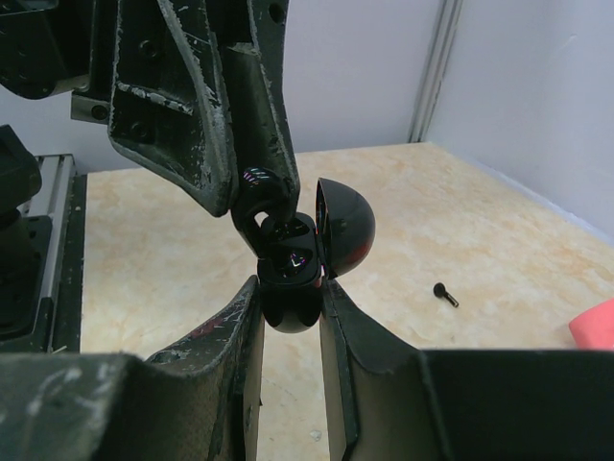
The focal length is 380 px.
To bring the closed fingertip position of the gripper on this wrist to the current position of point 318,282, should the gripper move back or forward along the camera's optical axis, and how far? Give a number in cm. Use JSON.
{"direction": "back", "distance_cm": 3.2}

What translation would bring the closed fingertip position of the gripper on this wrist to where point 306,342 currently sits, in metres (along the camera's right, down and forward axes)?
(0.003, 0.084, 0.212)

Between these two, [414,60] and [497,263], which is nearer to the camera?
[497,263]

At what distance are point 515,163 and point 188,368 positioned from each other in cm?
78.1

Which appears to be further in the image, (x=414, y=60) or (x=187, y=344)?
(x=414, y=60)

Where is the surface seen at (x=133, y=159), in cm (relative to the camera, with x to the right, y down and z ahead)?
(-6.5, -2.8, 14.0)

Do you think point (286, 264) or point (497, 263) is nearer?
point (286, 264)

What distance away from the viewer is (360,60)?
0.755m

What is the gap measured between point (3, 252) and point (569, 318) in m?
0.600

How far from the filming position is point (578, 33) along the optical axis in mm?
570

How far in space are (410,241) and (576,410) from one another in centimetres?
50.1

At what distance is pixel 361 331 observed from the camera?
91 mm

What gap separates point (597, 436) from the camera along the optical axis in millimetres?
30

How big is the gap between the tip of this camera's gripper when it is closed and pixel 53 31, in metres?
0.195

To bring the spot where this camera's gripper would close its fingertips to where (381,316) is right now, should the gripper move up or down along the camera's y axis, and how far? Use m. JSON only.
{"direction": "down", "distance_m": 0.067}

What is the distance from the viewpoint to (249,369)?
0.313ft

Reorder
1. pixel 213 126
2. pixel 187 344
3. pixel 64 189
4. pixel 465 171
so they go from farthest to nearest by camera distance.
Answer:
1. pixel 465 171
2. pixel 64 189
3. pixel 213 126
4. pixel 187 344

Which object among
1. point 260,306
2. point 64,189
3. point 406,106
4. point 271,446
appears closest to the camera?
point 260,306

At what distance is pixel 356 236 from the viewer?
114 mm

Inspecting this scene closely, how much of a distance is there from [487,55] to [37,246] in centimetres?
80.5

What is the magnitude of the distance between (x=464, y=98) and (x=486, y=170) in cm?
16.3

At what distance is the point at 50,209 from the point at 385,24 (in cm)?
66.9

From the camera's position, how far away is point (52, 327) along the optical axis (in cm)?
35.2

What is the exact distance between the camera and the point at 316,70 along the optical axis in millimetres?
731

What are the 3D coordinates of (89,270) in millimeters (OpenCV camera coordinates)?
(-241, 41, 414)

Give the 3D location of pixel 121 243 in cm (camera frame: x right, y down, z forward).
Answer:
(-22.8, 1.2, 45.9)

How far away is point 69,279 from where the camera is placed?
1.334 feet
